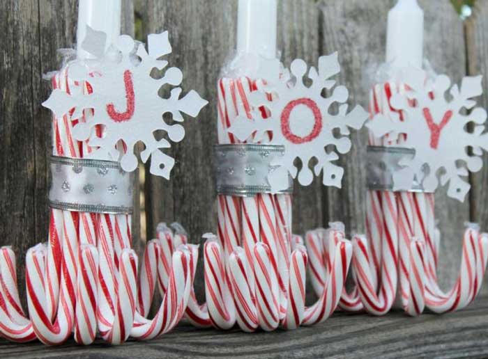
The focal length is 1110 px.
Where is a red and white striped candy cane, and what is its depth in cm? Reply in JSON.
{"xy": [115, 285], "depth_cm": 55.8}
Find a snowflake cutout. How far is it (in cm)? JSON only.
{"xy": [126, 100], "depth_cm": 56.5}
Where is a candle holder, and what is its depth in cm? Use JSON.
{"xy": [265, 193], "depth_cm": 60.5}
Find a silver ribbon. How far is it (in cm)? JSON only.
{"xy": [90, 186], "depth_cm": 55.8}
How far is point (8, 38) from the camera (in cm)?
61.5
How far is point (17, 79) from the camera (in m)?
0.62
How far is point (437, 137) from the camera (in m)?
0.66
